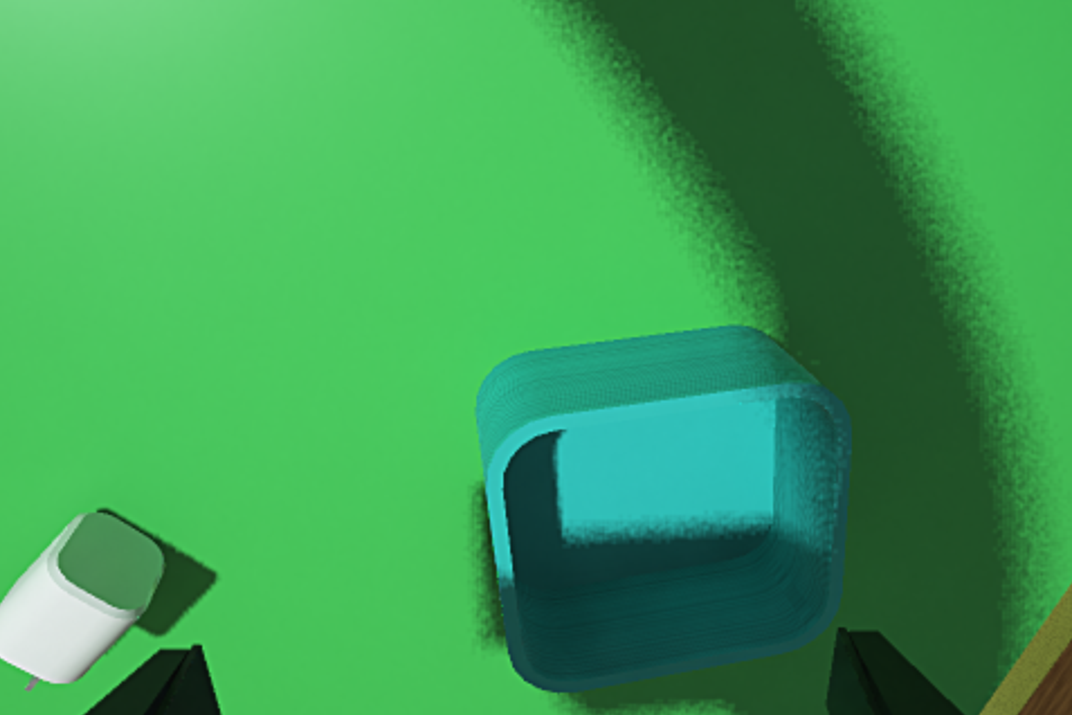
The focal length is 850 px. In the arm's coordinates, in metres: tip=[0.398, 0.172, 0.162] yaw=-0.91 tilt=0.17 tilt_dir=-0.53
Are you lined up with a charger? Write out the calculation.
Charger: pixel (75, 599)
Going straight down, the gripper lands at: (475, 374)
Gap right in the picture ≈ -0.113 m
Gap up in the picture ≈ -0.040 m
Picture right, in the arm's axes = (cos(yaw), sin(yaw)) = (cos(-0.91), sin(-0.91)) = (0.614, -0.790)
Picture up, in the arm's axes = (-sin(yaw), cos(yaw)) = (0.790, 0.614)
Move = gap right · picture right + gap up · picture up = -0.113 · (0.614, -0.790) + (-0.040) · (0.790, 0.614) = (-0.101, 0.065) m
Goal = tip + move = (0.398, 0.172) + (-0.101, 0.065) = (0.297, 0.237) m
Length of the move = √((-0.101)² + 0.065²) = 0.120 m
Lined up (within 0.02 m)? 0.120 ≥ 0.02, so no
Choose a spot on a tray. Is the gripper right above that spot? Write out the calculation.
Tray: pixel (661, 504)
Going straight down, the gripper lands at: (475, 374)
Gap right in the picture ≈ 0.061 m
Gap up in the picture ≈ -0.053 m
Picture right, in the arm's axes = (cos(yaw), sin(yaw)) = (cos(-0.91), sin(-0.91)) = (0.614, -0.790)
Picture up, in the arm's axes = (-sin(yaw), cos(yaw)) = (0.790, 0.614)
Move = gap right · picture right + gap up · picture up = 0.061 · (0.614, -0.790) + (-0.053) · (0.790, 0.614) = (-0.004, -0.081) m
Goal = tip + move = (0.398, 0.172) + (-0.004, -0.081) = (0.394, 0.091) m
Length of the move = √((-0.004)² + (-0.081)²) = 0.081 m
Lined up (within 0.02 m)? 0.081 ≥ 0.02, so no
